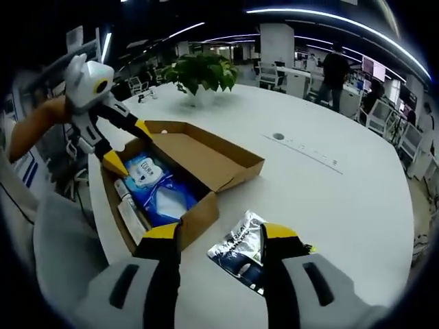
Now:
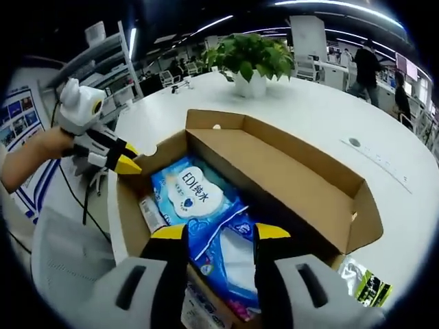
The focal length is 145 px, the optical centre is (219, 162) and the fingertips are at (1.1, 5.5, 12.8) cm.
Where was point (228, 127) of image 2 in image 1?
[172, 131]
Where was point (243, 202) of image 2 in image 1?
[171, 173]
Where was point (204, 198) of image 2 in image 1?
[151, 174]
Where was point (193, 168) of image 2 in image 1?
[147, 159]
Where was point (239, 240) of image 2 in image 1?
[168, 192]
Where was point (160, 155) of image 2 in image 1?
[127, 151]
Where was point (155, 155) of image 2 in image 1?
[124, 151]
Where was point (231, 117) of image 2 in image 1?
[175, 124]
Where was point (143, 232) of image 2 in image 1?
[116, 199]
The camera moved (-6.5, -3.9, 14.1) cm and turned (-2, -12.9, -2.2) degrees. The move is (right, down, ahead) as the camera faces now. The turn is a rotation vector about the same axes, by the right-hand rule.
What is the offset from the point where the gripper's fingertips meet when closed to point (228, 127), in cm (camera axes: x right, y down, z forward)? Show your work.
In image 1: (172, 131)
Lens distortion: too large to triangulate
Depth ≈ 32.1 cm
Right of the camera ≈ 1.8 cm
Down from the camera ≈ -7.9 cm
Offset = (right, down, depth) − fingertips = (1.8, -7.9, 32.1) − (1.1, 5.5, 12.8) = (0.7, -13.4, 19.3) cm
Between the fingers? no
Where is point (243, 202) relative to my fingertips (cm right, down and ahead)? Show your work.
In image 1: (171, 173)
Lens distortion: too large to triangulate
Depth ≈ 17.0 cm
Right of the camera ≈ 2.9 cm
Down from the camera ≈ 4.9 cm
Offset = (right, down, depth) − fingertips = (2.9, 4.9, 17.0) − (1.1, 5.5, 12.8) = (1.8, -0.6, 4.2) cm
Between the fingers? no
